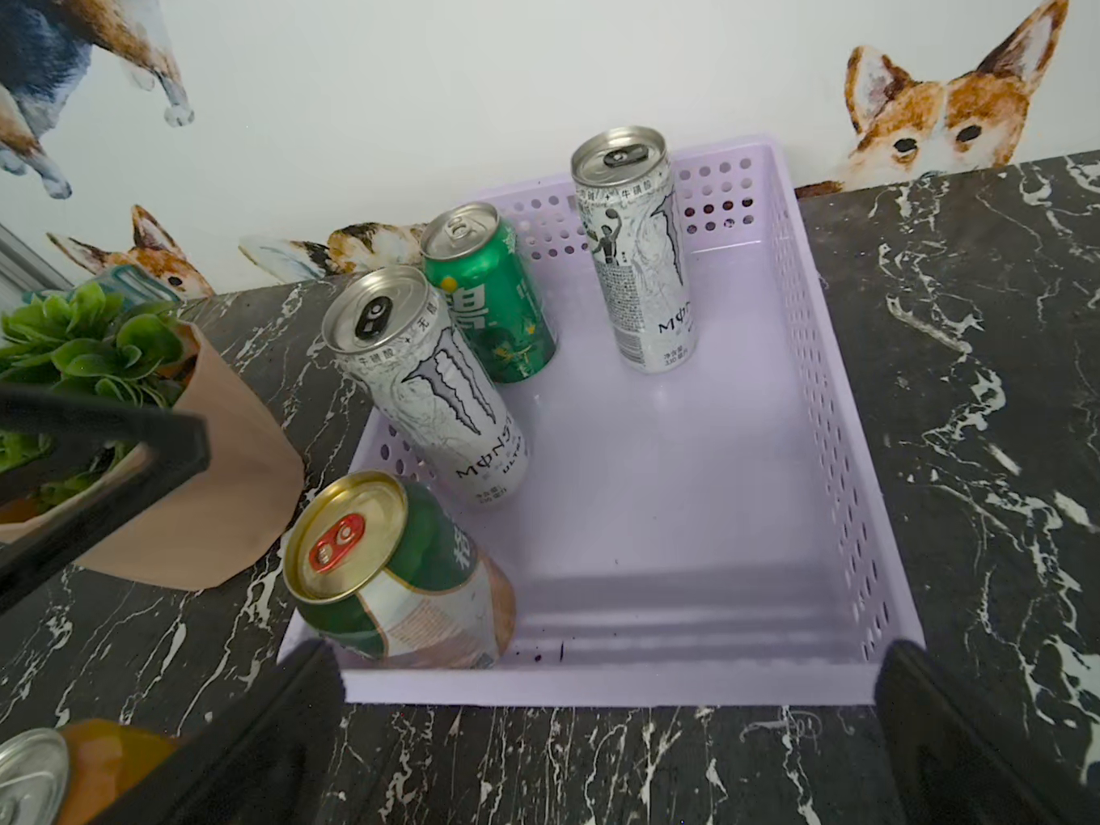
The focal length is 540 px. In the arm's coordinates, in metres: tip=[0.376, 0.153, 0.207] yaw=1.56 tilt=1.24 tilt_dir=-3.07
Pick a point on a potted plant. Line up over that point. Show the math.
Potted plant: pixel (95, 347)
Where the gripper would land: (721, 814)
Gap right in the image ~ -0.298 m
Gap up in the image ~ 0.176 m
Image right, in the arm's axes = (cos(yaw), sin(yaw)) = (cos(1.56), sin(1.56)) = (0.011, 1.000)
Image up, in the arm's axes = (-sin(yaw), cos(yaw)) = (-1.000, 0.011)
Move = gap right * image right + gap up * image up = -0.298 * (0.011, 1.000) + 0.176 * (-1.000, 0.011) = (-0.179, -0.296) m
Goal = tip + move = (0.376, 0.153) + (-0.179, -0.296) = (0.197, -0.143) m
Distance to move = sqrt((-0.179)**2 + (-0.296)**2) = 0.346 m
Lined up before moving (within 0.02 m)? 0.346 >= 0.02, so no
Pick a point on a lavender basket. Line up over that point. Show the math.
Lavender basket: pixel (710, 580)
Where the gripper would land: (721, 814)
Gap right in the image ~ 0.007 m, ignoring height (the point only appears left of the landing spot because of the viewpoint)
Gap up in the image ~ 0.092 m
Image right, in the arm's axes = (cos(yaw), sin(yaw)) = (cos(1.56), sin(1.56)) = (0.011, 1.000)
Image up, in the arm's axes = (-sin(yaw), cos(yaw)) = (-1.000, 0.011)
Move = gap right * image right + gap up * image up = 0.007 * (0.011, 1.000) + 0.092 * (-1.000, 0.011) = (-0.092, 0.008) m
Goal = tip + move = (0.376, 0.153) + (-0.092, 0.008) = (0.284, 0.161) m
Distance to move = sqrt((-0.092)**2 + 0.008**2) = 0.092 m
Lined up before moving (within 0.02 m)? 0.092 >= 0.02, so no
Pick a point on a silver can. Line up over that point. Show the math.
Silver can: pixel (624, 189)
Where the gripper would land: (721, 814)
Gap right in the image ~ -0.005 m
Gap up in the image ~ 0.226 m
Image right, in the arm's axes = (cos(yaw), sin(yaw)) = (cos(1.56), sin(1.56)) = (0.011, 1.000)
Image up, in the arm's axes = (-sin(yaw), cos(yaw)) = (-1.000, 0.011)
Move = gap right * image right + gap up * image up = -0.005 * (0.011, 1.000) + 0.226 * (-1.000, 0.011) = (-0.226, -0.003) m
Goal = tip + move = (0.376, 0.153) + (-0.226, -0.003) = (0.150, 0.150) m
Distance to move = sqrt((-0.226)**2 + (-0.003)**2) = 0.226 m
Lined up before moving (within 0.02 m)? 0.226 >= 0.02, so no
